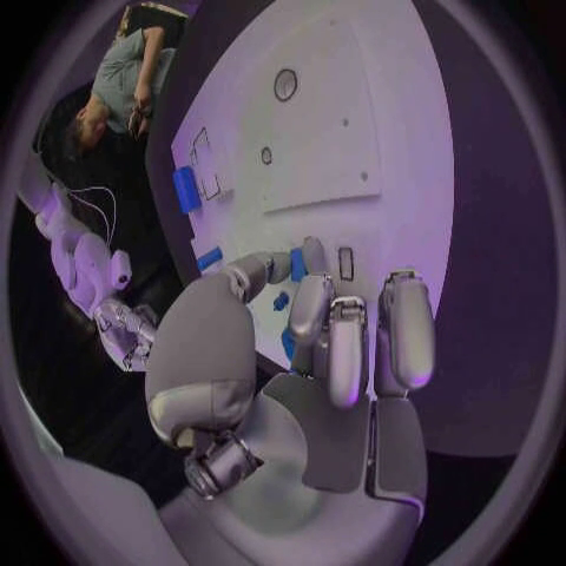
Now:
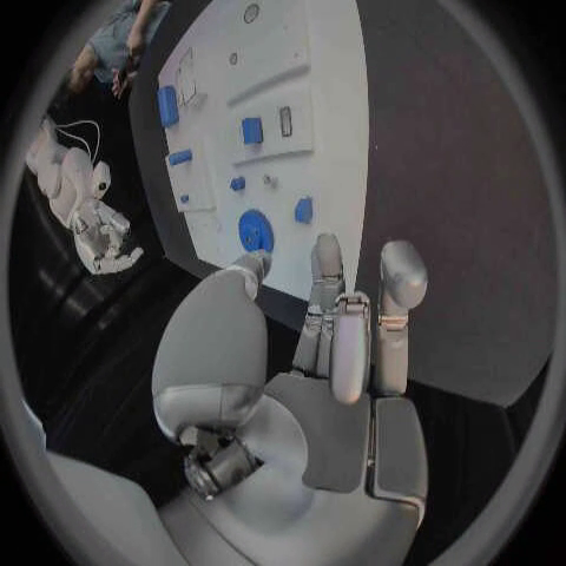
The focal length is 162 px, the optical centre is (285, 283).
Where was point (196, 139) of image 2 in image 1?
[225, 237]
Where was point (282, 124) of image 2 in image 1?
[341, 265]
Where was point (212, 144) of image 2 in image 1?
[247, 251]
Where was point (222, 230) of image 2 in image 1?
[261, 328]
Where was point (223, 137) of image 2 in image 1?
[260, 249]
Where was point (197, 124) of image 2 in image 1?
[225, 221]
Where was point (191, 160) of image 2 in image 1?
[222, 259]
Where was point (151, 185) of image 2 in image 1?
[176, 252]
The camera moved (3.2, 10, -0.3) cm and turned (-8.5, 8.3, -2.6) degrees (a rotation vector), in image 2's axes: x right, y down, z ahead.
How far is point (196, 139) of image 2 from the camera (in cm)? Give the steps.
In image 1: (225, 237)
Lens distortion: too large to triangulate
Depth by eye ≈ 20.1 cm
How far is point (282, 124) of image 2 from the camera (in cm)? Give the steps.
In image 1: (341, 265)
Lens distortion: small
Without the rotation = (341, 265) rotated by (8.5, -8.3, 2.6) degrees = (318, 243)
Parallax in y = 243 - 124 = 119 px
Pixels from centre = 243 - 283 = -40 px
Depth = (focal length · move down - pixels from centre · move ahead) / parallax = (162 · 10 - (-40) · (-0.3)) / 119 = (1620 - 12) / 119 = 1608 / 119 = 13.5 cm
